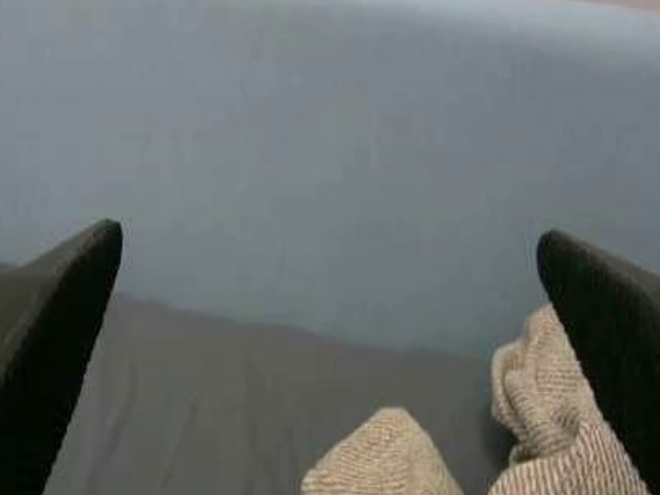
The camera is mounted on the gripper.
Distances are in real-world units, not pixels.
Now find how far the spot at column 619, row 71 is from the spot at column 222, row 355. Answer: 55.7 cm
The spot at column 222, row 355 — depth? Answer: 63.0 cm
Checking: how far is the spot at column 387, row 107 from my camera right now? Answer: 69.9 cm
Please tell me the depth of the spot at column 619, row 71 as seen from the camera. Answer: 69.1 cm
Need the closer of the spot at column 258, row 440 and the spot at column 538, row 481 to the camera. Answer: The spot at column 538, row 481
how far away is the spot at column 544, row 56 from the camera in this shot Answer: 68.7 cm
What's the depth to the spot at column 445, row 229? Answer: 73.1 cm
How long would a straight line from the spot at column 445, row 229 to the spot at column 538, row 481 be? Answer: 38.5 cm
